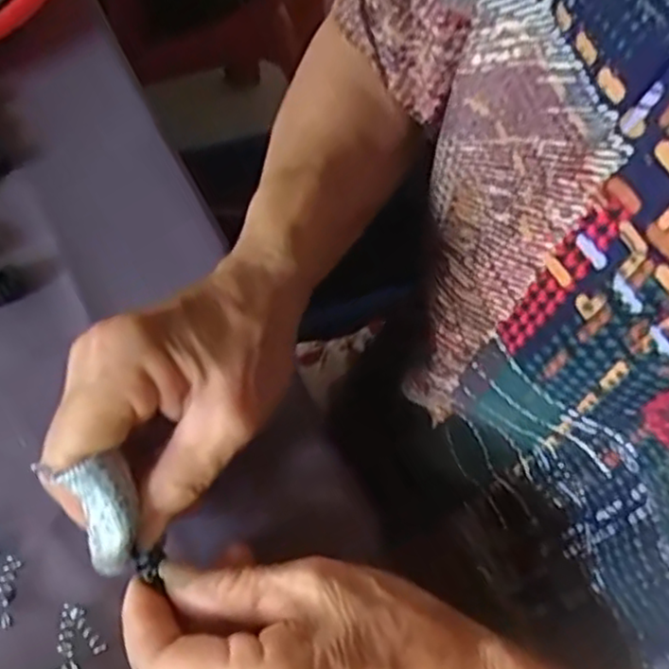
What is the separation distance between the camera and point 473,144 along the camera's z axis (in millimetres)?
306

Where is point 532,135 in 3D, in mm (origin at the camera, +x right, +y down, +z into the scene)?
(64, -63, 265)

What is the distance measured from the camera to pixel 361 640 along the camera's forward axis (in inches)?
7.85

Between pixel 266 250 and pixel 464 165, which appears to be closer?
pixel 266 250

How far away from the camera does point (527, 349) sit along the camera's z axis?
0.831 ft

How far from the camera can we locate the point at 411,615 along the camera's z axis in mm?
209

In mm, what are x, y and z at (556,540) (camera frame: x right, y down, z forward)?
(87, 84, 277)

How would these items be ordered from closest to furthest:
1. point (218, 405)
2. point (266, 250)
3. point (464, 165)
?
point (218, 405) → point (266, 250) → point (464, 165)

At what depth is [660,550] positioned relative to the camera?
8.97 inches

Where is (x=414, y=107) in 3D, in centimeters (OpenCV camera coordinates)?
(3.2, -9.6, 34.2)

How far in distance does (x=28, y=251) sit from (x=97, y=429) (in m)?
0.170

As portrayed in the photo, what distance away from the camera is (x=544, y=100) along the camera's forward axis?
25.7 cm

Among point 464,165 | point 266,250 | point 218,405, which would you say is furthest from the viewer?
point 464,165

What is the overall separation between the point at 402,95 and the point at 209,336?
16.4 cm

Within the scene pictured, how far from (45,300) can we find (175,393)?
13.7cm

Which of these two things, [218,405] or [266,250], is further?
[266,250]

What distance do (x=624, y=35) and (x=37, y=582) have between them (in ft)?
0.857

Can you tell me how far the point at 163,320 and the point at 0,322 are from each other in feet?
0.439

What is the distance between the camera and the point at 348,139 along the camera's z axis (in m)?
0.324

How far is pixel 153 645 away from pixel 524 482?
6.49 inches

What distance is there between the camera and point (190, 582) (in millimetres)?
223

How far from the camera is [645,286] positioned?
0.702ft
